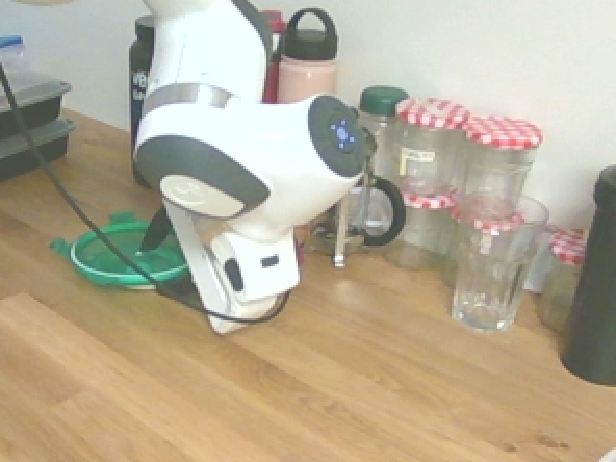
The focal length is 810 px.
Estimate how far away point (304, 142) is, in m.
0.611
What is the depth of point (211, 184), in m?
0.620
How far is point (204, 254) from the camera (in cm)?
79.7
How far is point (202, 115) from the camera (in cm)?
61.2
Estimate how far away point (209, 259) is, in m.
0.794
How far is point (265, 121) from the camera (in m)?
0.616
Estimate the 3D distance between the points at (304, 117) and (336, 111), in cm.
3.2
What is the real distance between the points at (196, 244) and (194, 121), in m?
0.210
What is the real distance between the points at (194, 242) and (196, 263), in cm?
2.1
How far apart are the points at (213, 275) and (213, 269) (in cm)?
0.6
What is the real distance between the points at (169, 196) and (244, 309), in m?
0.156
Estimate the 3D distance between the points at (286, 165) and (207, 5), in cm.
14.1
